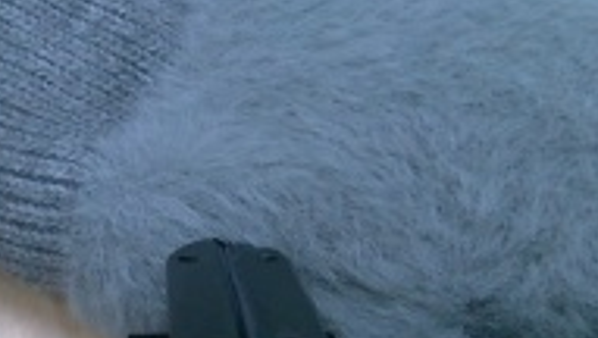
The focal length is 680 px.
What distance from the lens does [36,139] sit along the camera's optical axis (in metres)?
0.110

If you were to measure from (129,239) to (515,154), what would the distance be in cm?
6.3

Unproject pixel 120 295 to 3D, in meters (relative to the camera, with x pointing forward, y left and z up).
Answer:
(0.097, 0.026, -0.019)

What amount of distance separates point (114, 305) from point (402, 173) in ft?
0.170

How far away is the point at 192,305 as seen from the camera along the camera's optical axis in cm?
8.0

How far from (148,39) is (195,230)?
0.041m

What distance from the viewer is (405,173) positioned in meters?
0.117

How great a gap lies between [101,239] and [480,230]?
2.34 inches

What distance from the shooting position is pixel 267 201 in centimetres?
10.0

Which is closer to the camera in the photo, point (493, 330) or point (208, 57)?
point (493, 330)

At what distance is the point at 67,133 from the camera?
110mm

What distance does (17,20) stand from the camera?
0.404ft

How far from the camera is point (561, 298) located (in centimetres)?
11.2

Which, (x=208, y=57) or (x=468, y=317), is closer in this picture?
(x=468, y=317)

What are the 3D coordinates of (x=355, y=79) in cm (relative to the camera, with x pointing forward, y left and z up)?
(12.6, -0.9, 1.5)

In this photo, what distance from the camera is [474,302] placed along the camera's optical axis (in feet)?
0.325

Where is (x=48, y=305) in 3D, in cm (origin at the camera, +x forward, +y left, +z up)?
(11.7, 4.5, -2.5)

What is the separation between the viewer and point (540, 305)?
111 millimetres

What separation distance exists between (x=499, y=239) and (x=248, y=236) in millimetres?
41

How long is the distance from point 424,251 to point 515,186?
2.3 cm
